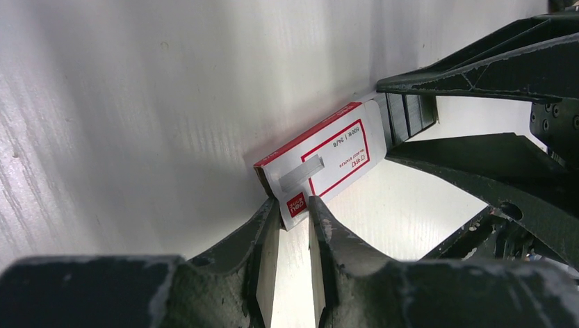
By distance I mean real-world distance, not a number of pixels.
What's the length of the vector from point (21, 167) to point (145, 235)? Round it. 5 cm
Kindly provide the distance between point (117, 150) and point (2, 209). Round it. 4 cm
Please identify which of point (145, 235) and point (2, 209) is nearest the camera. Point (2, 209)
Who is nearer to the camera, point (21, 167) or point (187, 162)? Point (21, 167)
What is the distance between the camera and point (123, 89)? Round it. 10 cm
